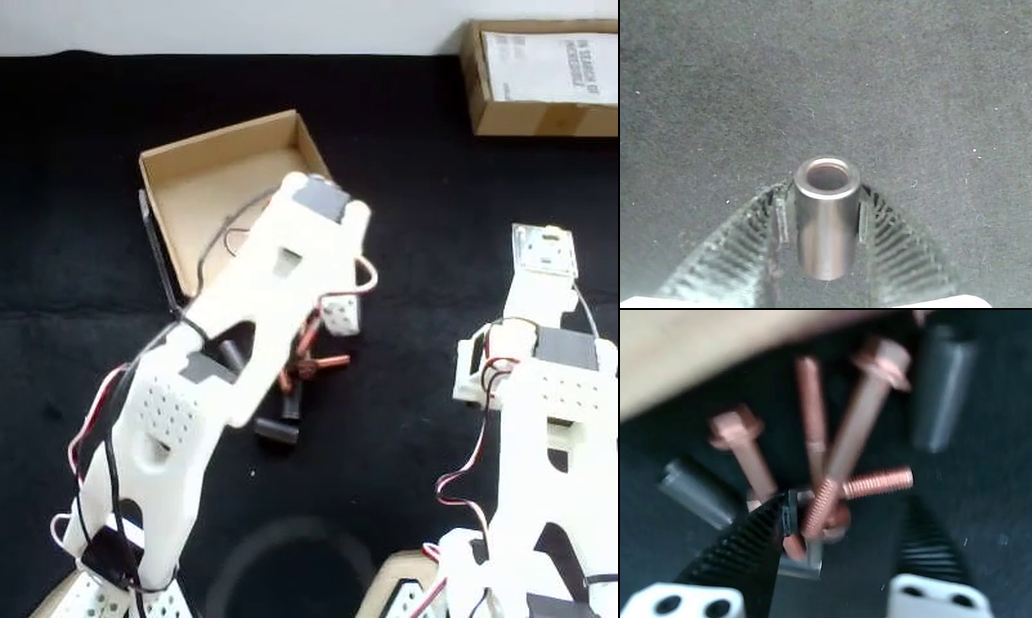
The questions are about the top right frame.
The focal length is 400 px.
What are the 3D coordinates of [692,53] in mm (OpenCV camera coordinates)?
(-56, -42, 166)

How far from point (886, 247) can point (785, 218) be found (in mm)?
32

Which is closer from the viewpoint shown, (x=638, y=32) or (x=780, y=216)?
(x=780, y=216)

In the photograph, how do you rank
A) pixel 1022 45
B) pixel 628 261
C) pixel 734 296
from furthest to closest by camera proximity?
pixel 628 261, pixel 1022 45, pixel 734 296

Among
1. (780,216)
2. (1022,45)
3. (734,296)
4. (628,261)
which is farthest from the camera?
(628,261)

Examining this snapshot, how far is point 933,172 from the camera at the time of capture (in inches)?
6.87

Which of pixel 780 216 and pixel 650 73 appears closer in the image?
pixel 780 216

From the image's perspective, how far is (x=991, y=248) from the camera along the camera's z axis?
0.18m

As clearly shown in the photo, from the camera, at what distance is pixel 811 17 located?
0.16 m

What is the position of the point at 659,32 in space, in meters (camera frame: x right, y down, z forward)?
(-0.069, -0.051, 0.164)

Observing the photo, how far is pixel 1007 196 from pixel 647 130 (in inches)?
6.32

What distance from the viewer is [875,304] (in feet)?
0.28

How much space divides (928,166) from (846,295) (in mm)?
72

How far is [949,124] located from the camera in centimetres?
16.9

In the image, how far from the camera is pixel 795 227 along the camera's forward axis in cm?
12.4

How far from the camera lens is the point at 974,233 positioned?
0.594ft

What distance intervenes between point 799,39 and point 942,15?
59 millimetres

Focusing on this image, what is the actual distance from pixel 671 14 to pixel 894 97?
9.9 cm

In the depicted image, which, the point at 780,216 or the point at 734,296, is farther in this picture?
the point at 780,216

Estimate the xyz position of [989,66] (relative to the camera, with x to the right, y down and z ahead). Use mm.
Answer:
(67, -36, 162)

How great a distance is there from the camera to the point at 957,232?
0.18 m

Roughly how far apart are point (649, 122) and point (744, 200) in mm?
54

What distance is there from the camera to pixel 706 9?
161mm
